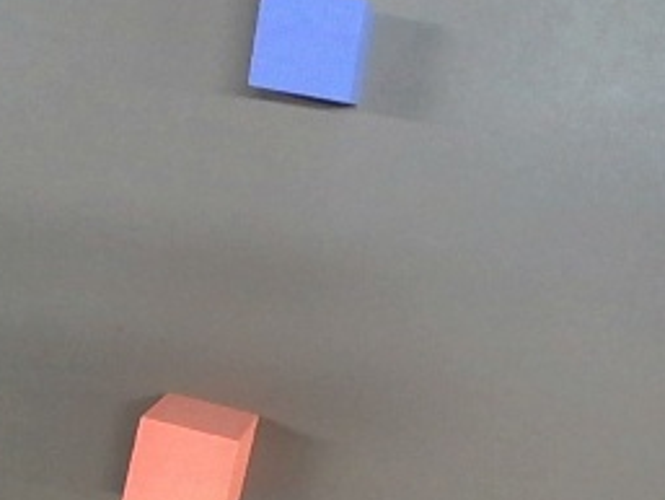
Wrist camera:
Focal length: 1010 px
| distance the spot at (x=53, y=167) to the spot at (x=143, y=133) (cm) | 6.4 |
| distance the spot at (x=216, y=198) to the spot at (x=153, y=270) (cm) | 6.3 |
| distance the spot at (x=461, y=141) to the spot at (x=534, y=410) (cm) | 17.9 |
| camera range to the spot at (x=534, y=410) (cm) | 63.9 |
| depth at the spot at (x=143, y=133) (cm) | 64.8 |
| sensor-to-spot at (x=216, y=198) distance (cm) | 64.7 |
